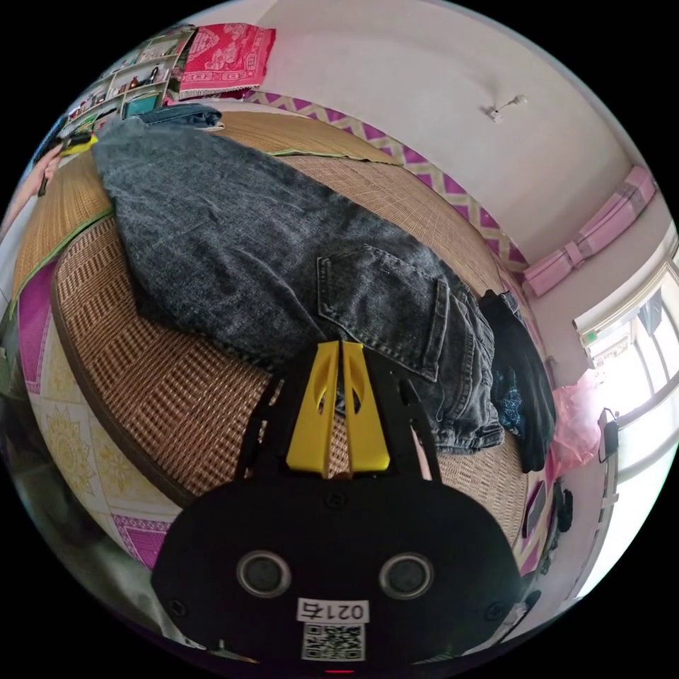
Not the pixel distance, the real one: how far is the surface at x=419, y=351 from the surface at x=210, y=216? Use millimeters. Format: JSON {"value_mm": 451}
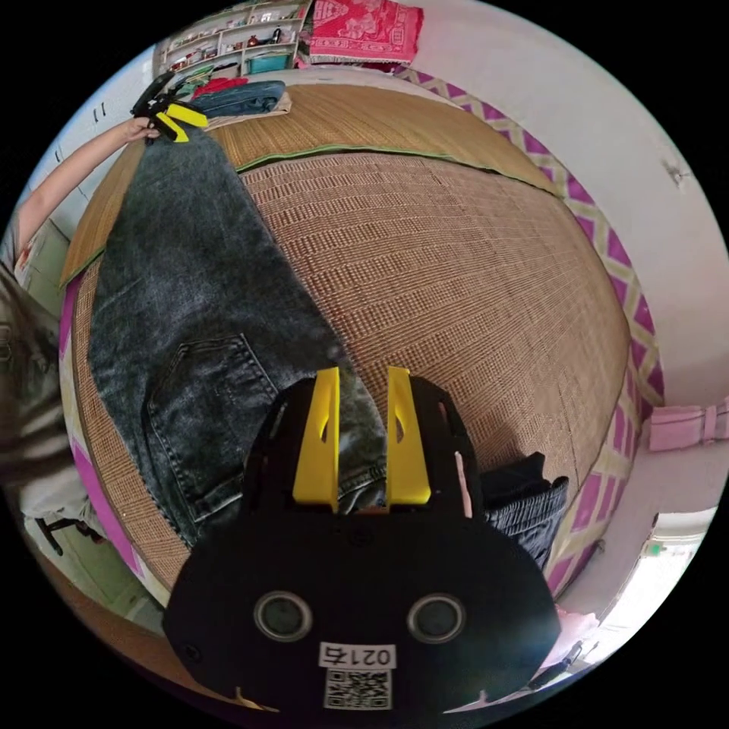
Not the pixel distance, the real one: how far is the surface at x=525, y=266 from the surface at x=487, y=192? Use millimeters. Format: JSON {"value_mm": 332}
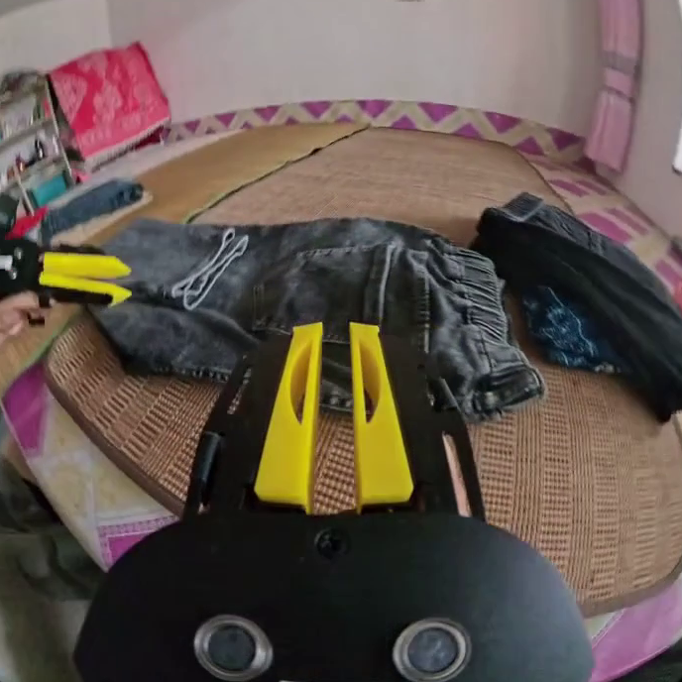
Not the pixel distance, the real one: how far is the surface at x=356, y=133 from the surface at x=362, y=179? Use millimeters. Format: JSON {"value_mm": 1292}
